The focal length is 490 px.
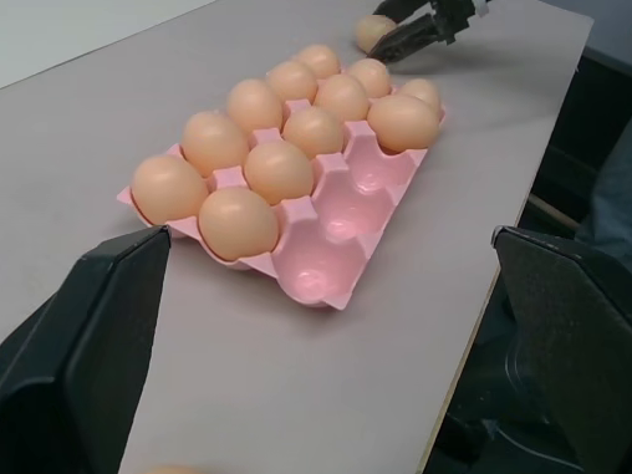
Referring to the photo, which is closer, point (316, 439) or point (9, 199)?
point (316, 439)

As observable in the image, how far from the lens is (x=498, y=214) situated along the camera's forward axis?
0.334 metres

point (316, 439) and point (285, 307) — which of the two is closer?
point (316, 439)

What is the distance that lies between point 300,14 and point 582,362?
522mm

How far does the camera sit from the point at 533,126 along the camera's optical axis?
1.392 ft

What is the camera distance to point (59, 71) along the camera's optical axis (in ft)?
1.215

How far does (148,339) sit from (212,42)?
413 mm

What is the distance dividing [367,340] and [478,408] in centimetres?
39.4

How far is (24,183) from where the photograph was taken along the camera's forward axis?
0.280 meters

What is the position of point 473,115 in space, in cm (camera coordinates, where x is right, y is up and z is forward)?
(13.5, 10.5, 42.4)

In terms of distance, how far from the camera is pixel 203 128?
0.279 metres

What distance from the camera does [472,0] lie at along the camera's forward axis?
41.5 centimetres

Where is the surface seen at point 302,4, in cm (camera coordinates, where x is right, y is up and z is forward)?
(-1.5, 26.6, 54.7)

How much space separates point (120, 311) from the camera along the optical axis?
0.238ft

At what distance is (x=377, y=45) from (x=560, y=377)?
42.8 centimetres

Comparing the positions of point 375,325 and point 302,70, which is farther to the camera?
point 302,70

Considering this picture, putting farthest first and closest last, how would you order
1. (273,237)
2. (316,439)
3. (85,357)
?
(273,237) → (316,439) → (85,357)

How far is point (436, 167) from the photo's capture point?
0.364 metres

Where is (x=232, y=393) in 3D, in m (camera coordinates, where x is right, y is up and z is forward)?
(-0.037, -0.068, 0.214)

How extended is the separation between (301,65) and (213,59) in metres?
0.111

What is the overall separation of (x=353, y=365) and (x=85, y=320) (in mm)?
184

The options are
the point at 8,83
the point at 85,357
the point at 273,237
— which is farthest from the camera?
the point at 8,83

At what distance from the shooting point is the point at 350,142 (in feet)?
1.029
